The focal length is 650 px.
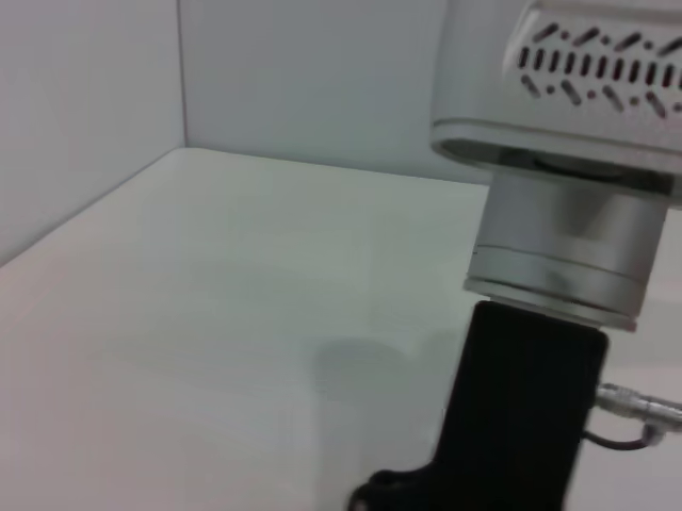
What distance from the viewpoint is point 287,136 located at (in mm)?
765

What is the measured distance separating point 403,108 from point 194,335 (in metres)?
0.398

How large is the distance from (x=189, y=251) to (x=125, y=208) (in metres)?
0.110

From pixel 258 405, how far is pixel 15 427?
0.432 ft

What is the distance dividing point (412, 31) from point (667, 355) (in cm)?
40.9

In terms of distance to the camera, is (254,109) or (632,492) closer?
(632,492)

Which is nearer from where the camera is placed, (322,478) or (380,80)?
(322,478)

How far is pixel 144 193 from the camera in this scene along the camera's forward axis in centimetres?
65.6

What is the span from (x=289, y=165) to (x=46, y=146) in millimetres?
285

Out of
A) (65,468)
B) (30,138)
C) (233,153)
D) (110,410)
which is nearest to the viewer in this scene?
(65,468)

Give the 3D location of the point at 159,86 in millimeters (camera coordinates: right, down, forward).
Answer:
(-188, -186, 706)

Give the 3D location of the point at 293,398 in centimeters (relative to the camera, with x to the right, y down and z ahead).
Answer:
(-2.4, 8.5, 39.2)

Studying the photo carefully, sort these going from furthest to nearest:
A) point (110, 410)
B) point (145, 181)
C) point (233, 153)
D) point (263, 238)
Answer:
point (233, 153) > point (145, 181) > point (263, 238) > point (110, 410)

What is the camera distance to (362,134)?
748 millimetres

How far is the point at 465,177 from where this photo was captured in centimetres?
74.8

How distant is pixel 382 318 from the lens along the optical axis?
0.478m

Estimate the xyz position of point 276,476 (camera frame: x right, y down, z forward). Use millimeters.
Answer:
(-30, 113, 337)

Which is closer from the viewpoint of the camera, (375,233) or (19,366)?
(19,366)

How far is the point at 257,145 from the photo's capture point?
0.777 metres

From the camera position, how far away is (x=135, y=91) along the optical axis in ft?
2.174

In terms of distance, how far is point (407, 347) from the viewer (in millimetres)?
449

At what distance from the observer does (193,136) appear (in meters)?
0.786

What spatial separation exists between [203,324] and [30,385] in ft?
0.378
